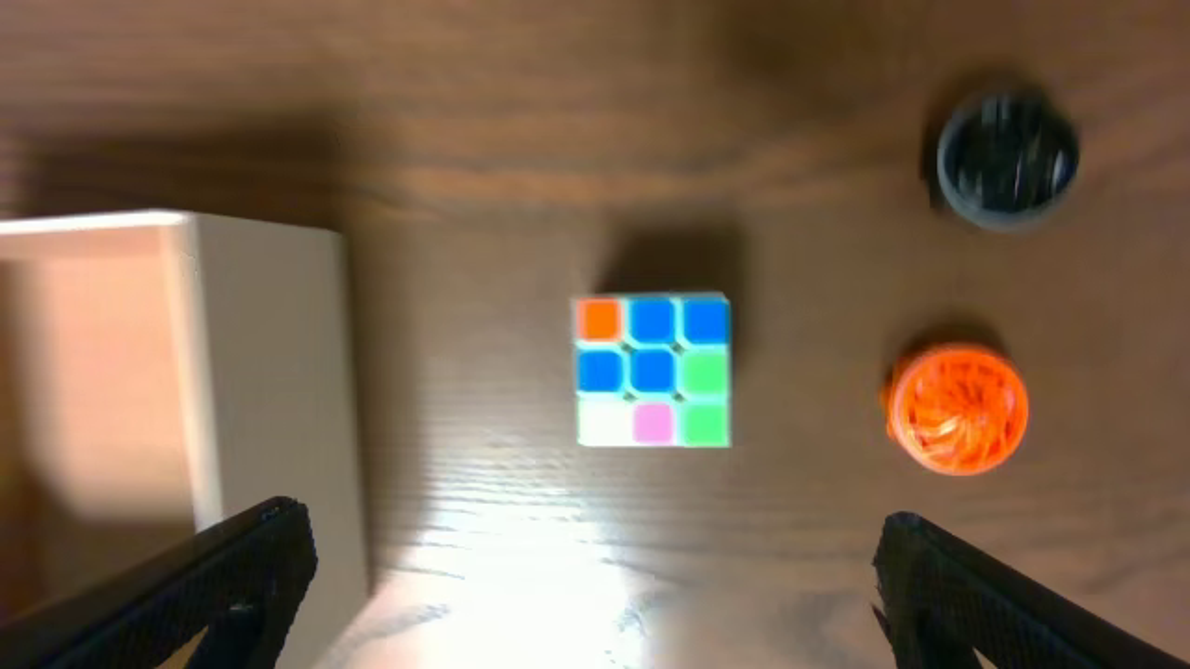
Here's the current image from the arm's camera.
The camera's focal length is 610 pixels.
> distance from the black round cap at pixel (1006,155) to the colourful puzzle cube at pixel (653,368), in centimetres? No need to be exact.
Roughly 16 centimetres in a straight line.
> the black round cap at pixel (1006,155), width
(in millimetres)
Roughly 51 millimetres.
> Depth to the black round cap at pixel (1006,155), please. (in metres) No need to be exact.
Somewhere near 0.24 metres.
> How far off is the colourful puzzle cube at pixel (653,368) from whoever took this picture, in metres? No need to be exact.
0.22 metres from the camera.
